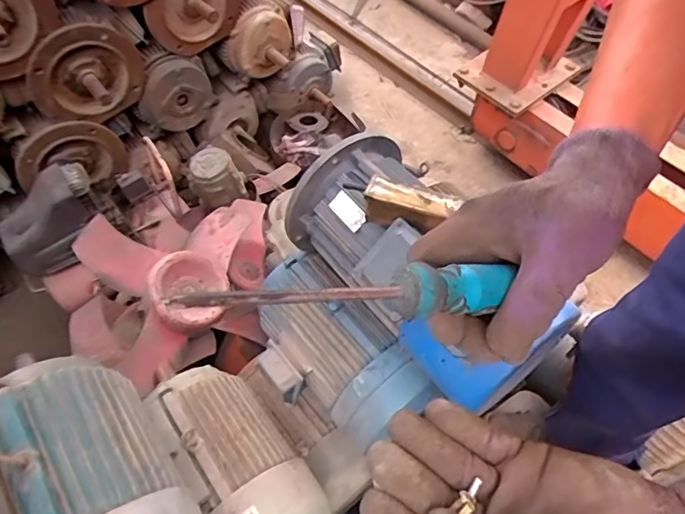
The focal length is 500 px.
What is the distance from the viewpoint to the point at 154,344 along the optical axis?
1126 millimetres

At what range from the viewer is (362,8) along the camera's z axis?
2462mm

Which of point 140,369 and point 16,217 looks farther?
point 16,217

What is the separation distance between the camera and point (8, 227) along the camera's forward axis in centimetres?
148.0

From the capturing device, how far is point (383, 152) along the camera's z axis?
0.975 meters

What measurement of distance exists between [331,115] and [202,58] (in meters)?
0.513

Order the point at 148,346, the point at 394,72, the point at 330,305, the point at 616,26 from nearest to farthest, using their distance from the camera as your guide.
the point at 616,26, the point at 330,305, the point at 148,346, the point at 394,72

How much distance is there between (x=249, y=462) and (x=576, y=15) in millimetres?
1500

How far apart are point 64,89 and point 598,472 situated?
1.732 m

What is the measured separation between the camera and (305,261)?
1.061 meters

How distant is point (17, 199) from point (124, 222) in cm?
40.9

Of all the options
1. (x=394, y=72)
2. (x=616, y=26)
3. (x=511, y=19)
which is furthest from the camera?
(x=394, y=72)

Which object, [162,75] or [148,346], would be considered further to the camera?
[162,75]

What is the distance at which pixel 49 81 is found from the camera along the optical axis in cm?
149.7

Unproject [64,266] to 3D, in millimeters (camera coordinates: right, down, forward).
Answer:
(-875, 30, 1583)

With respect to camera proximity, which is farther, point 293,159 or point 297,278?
point 293,159

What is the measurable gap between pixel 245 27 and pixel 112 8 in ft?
1.388

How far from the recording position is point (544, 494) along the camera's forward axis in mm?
263

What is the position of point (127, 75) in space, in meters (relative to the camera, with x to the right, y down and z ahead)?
(-0.698, -0.591, 1.634)

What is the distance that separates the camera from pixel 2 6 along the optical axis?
4.381 feet

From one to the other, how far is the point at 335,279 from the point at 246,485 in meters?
0.418

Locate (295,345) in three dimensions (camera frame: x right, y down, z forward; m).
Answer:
(-0.095, 0.177, 1.007)

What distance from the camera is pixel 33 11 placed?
137.2cm
